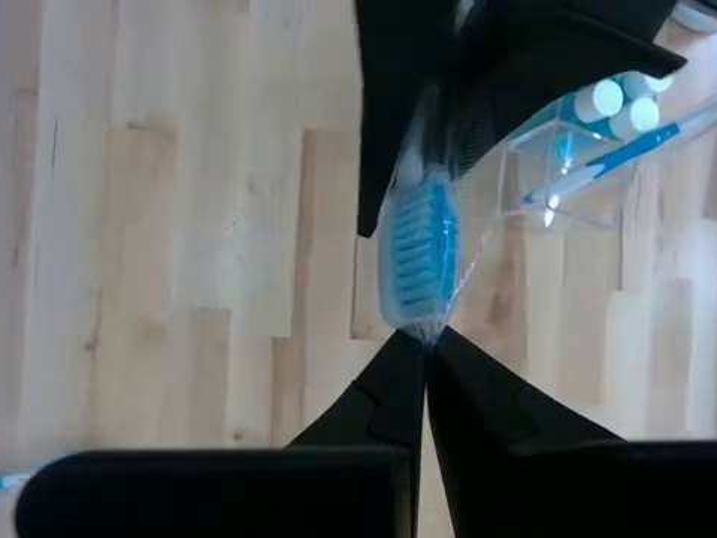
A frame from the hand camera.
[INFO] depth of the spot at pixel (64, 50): 13.3 in.
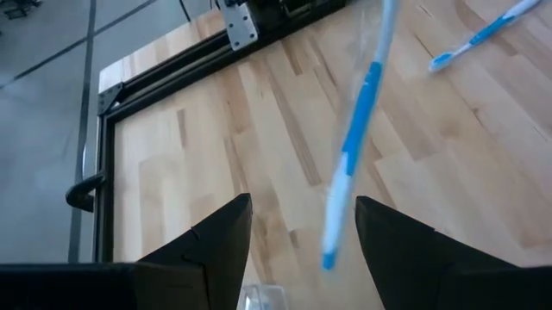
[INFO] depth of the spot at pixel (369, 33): 17.1 in.
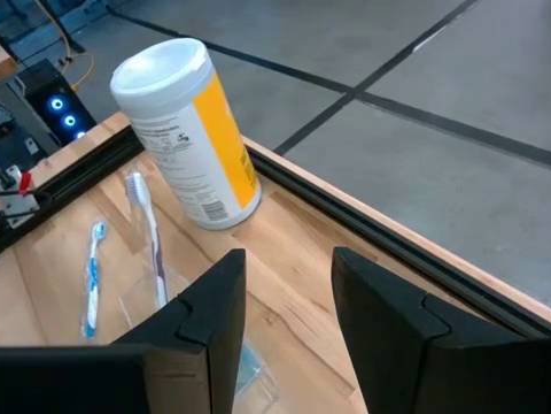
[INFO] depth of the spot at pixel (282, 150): 73.5 in.
